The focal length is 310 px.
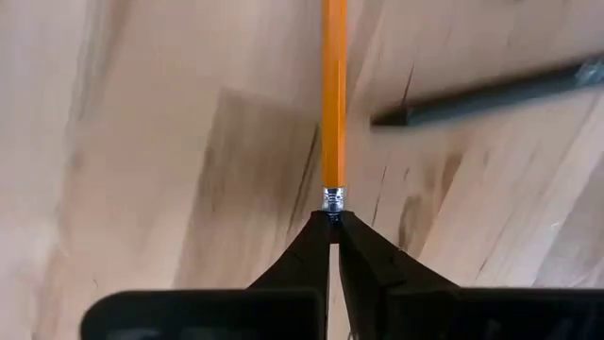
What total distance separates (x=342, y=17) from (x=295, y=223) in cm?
7.1

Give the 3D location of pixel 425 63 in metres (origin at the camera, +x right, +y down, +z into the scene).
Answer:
(0.038, -0.035, 0.100)

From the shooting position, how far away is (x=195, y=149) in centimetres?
11.0

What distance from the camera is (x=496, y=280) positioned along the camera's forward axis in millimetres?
114

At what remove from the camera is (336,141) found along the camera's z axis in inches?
3.98

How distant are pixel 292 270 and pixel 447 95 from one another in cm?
7.7

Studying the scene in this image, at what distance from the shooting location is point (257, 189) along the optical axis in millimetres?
112

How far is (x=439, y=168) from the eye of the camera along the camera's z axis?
0.107 m

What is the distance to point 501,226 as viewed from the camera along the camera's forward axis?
11.0cm

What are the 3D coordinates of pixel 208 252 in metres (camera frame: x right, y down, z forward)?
(-0.039, 0.031, 0.118)

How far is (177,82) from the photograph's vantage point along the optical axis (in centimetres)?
10.5

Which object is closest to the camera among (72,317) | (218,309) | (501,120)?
(218,309)

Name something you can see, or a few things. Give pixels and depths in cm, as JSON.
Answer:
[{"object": "black pen", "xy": [491, 93], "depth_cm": 9.6}, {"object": "orange pencil", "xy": [332, 94], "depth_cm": 9.9}]

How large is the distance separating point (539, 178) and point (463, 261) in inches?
1.53

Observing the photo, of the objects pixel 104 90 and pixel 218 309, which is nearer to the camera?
pixel 218 309

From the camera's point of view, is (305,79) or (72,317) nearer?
(305,79)

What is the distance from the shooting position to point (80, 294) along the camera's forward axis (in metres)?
0.125

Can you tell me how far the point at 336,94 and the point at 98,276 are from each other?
118mm
